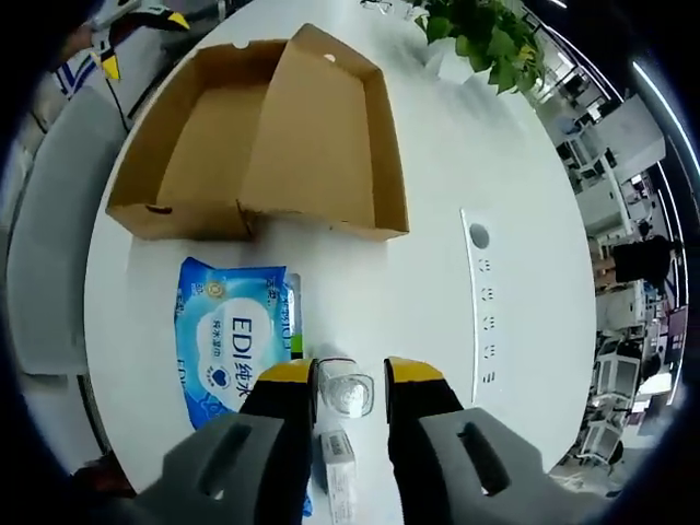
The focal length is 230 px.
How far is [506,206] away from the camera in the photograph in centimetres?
34.0

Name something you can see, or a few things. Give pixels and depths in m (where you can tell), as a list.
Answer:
- socket strip [481, 301]: 0.281 m
- box [263, 136]: 0.171 m
- clear bottle [347, 393]
- plant [481, 34]

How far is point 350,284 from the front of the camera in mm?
247

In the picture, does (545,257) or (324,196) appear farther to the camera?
(545,257)

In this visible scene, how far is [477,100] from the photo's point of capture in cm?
42.5

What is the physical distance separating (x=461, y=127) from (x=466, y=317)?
35.7 cm

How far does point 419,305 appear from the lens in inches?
10.20

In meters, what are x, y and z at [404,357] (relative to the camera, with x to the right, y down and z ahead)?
(0.061, 0.112, 0.241)

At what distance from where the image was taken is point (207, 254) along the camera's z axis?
218 mm

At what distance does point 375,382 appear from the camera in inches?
8.98

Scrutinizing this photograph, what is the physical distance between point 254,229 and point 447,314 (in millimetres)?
251

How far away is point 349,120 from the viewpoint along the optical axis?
265mm

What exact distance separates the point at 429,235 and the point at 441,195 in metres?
0.072

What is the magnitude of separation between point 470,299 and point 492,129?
41.2 centimetres

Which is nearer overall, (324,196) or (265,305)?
(265,305)

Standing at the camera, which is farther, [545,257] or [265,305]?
[545,257]

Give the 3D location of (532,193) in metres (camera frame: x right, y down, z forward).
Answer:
(0.402, -0.146, 0.379)

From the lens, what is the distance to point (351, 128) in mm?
265
